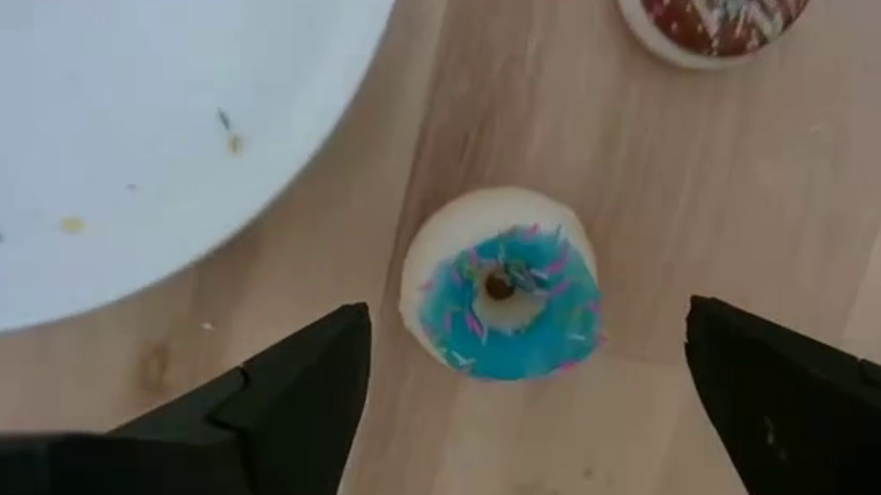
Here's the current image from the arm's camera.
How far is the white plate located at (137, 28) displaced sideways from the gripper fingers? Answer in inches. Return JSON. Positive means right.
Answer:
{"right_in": -3.3}
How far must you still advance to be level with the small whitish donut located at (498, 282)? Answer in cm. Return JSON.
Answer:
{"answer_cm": 1.7}
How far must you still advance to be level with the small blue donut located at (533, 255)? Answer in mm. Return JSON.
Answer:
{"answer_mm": 16}
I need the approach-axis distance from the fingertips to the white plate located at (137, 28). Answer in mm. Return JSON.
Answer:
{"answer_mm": 21}
